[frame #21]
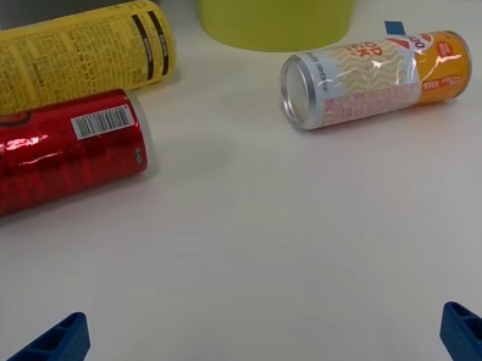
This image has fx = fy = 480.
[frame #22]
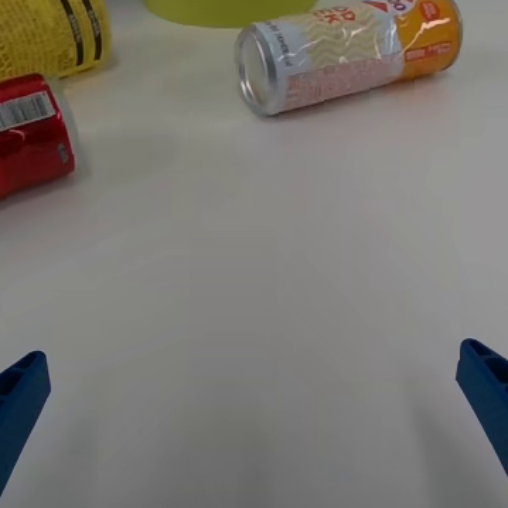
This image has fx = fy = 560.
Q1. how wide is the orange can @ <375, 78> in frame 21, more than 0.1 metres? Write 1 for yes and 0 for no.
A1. 0

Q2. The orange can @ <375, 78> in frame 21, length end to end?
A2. I make the orange can @ <375, 78> in frame 21 about 0.140 metres.

